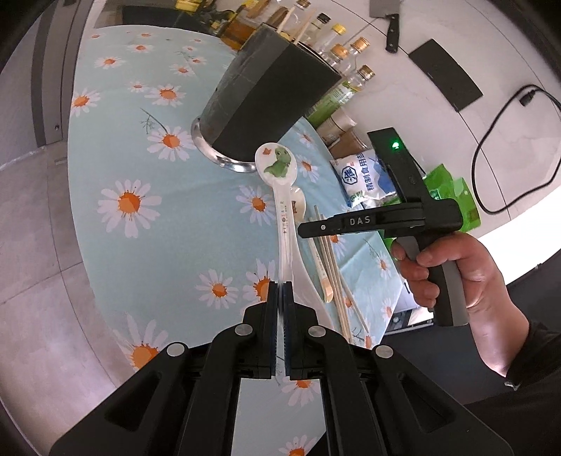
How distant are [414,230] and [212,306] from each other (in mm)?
188

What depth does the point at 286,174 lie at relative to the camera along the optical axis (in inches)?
6.17

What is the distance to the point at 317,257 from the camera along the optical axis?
0.271 meters

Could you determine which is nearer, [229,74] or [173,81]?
[229,74]

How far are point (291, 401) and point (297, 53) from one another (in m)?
0.329

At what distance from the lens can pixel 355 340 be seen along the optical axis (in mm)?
264

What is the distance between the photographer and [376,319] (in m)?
0.314

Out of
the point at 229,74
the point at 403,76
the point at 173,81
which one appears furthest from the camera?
the point at 403,76

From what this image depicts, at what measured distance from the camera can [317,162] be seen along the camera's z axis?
1.310 feet

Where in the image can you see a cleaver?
[389,18]

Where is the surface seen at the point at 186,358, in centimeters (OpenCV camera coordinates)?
(-3.4, 4.4, 6.2)

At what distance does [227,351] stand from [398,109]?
1.734 ft

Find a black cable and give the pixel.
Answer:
[479, 146]

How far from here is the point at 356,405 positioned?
0.144ft

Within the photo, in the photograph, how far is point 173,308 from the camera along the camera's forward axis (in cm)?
15.3

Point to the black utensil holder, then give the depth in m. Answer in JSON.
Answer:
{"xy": [270, 95], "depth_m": 0.179}

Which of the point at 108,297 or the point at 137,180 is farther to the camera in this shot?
the point at 137,180

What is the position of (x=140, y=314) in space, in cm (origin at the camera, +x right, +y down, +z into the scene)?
(-10.9, 6.1, 13.3)

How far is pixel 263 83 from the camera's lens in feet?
0.552

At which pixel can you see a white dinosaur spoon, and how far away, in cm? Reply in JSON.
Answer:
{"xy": [277, 165], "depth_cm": 15.6}

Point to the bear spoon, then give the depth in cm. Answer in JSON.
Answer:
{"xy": [299, 205], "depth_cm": 29.4}

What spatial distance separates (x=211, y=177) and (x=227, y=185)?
0.021 m
